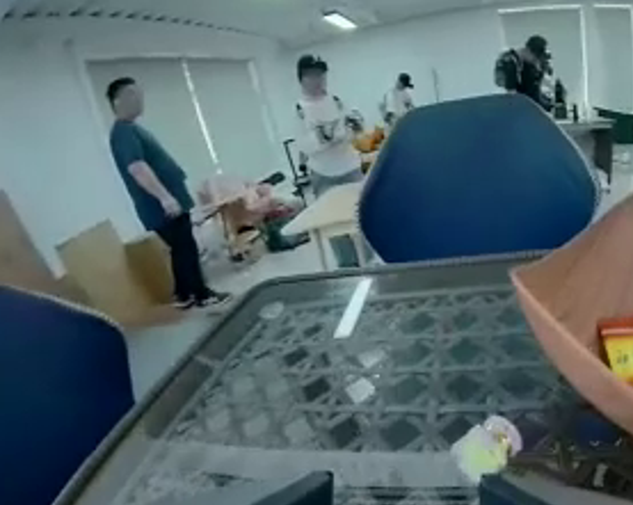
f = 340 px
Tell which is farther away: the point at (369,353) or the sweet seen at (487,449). the point at (369,353)
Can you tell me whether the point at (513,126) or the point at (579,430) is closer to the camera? the point at (579,430)
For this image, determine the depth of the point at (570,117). approximately 115.4 inches
